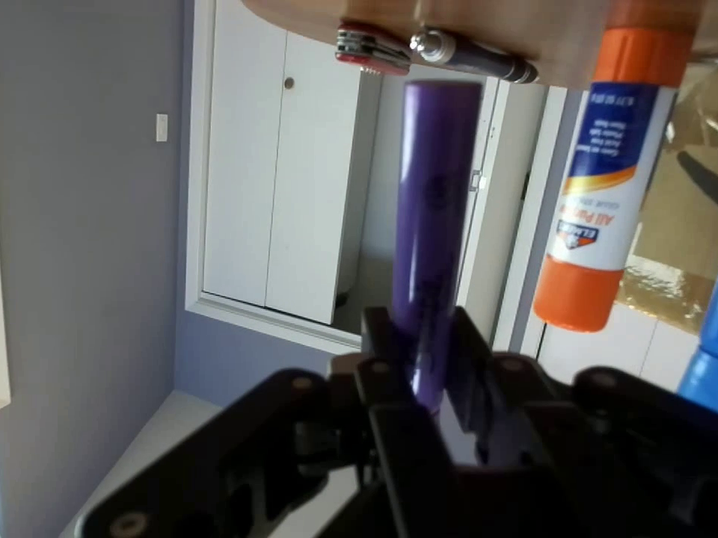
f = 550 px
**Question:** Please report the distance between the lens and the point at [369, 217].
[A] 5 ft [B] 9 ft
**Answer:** [B]

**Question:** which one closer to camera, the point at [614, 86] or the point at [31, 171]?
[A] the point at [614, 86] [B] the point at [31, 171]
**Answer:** [A]

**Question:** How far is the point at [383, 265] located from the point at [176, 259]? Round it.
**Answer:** 3 ft

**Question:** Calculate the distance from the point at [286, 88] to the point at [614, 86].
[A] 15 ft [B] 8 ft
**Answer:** [B]

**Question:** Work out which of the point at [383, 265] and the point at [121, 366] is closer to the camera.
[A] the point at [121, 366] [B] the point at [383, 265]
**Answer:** [A]

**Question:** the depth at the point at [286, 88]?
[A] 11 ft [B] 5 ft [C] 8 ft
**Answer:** [C]

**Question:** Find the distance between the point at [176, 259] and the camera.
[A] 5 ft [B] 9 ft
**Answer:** [B]

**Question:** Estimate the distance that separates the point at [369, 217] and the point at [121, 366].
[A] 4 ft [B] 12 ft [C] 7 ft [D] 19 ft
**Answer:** [A]

